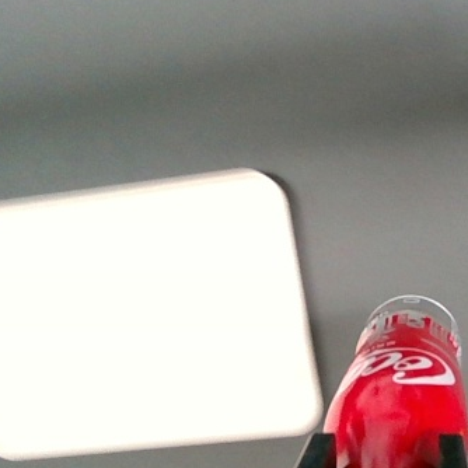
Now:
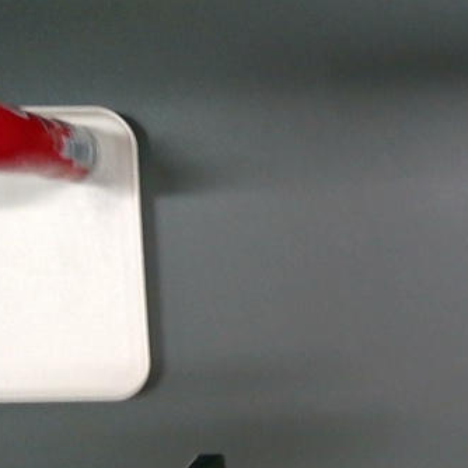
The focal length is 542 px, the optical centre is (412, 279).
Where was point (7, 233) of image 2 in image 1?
[180, 293]
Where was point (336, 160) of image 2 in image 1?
out of view
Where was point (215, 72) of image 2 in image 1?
[349, 120]
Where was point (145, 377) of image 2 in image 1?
[314, 412]
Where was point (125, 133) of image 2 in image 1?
[276, 191]
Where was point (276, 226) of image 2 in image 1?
[422, 260]
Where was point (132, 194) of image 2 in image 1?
[285, 245]
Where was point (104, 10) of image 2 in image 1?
[241, 76]
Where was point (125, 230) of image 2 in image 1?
[282, 280]
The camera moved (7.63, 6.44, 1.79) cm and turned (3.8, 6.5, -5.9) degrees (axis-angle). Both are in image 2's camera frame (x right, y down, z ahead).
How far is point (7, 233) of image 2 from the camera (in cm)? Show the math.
In image 1: (180, 293)
Lens distortion: too large to triangulate
Depth ~ 48.8 cm
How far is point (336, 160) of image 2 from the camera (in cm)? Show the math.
In image 1: out of view, so can't triangulate
Depth ~ 49.9 cm
